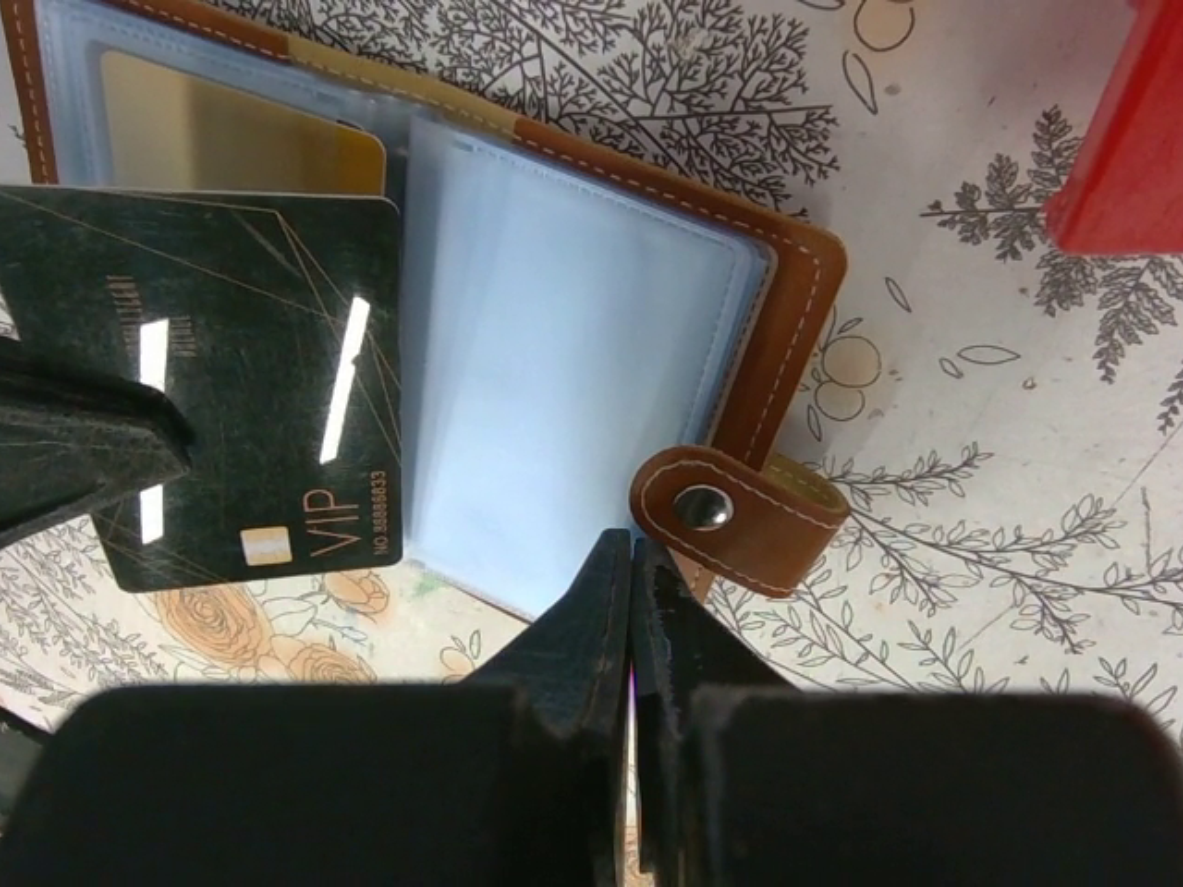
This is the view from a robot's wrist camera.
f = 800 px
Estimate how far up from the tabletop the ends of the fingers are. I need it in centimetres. The tips are 1.8 cm up.
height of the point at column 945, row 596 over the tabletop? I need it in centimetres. It's 0.0 cm up.
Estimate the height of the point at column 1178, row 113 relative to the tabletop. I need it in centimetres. It's 5.2 cm up.
